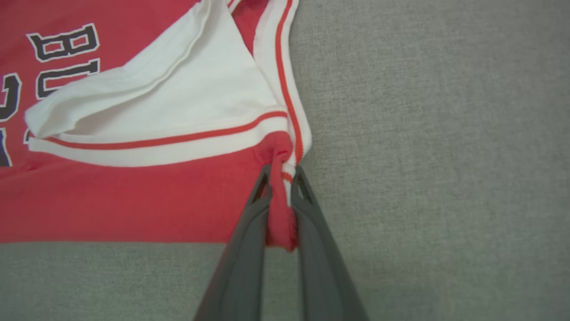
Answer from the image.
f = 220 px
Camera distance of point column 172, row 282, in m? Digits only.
0.131

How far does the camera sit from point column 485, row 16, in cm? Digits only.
13.1

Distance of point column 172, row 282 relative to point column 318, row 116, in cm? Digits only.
13.5

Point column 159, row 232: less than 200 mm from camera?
Yes

